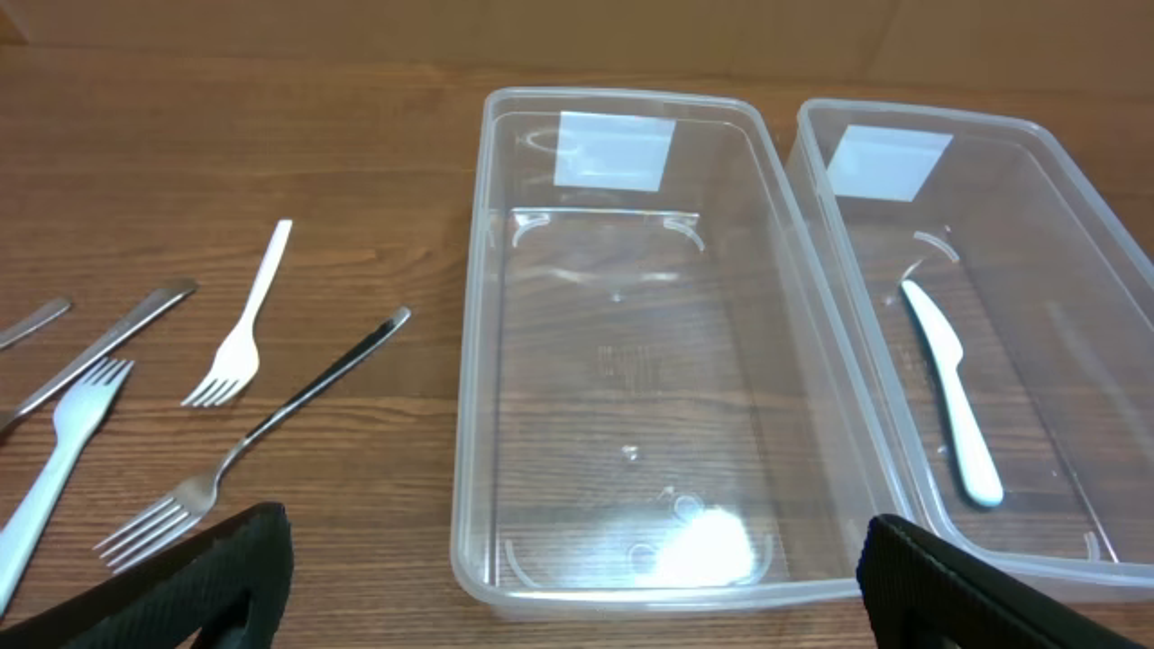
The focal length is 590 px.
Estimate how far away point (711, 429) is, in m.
0.359
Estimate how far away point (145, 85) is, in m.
0.514
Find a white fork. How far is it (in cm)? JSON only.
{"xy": [238, 359], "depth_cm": 35.7}
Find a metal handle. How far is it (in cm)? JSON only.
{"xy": [49, 312], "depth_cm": 36.7}
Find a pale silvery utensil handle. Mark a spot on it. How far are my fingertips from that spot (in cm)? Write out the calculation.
Where the fingertips would meet: pixel (572, 533), depth ~ 9.5 cm
Pale silvery utensil handle: pixel (976, 460), depth ~ 35.4 cm
Ahead = object depth - fingertip depth = 35.4 - 9.5 = 25.9 cm
Right of the fingertips ~ 24.4 cm
Down from the fingertips ~ 4.8 cm
Total distance = sqrt(ahead**2 + right**2 + down**2) = sqrt(25.9**2 + 24.4**2 + 4.8**2) = 35.9 cm
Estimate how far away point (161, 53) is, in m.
0.544
